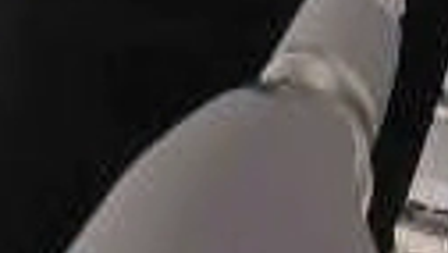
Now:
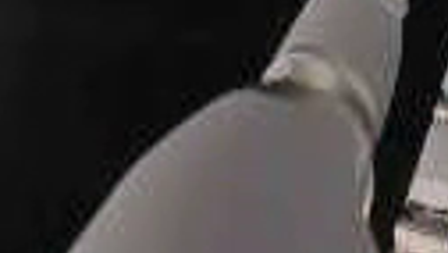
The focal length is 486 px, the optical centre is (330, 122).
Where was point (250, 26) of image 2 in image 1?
[251, 26]
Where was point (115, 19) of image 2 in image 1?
[120, 17]
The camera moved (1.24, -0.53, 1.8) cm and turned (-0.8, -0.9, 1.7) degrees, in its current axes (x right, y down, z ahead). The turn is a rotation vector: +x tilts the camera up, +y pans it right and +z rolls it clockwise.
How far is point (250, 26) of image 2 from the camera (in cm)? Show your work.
Match in image 1: (251, 26)
Lens distortion: too large to triangulate
Depth ≈ 70.2 cm
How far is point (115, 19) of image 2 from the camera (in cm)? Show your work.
Match in image 1: (120, 17)
Lens distortion: too large to triangulate
Depth ≈ 78.6 cm
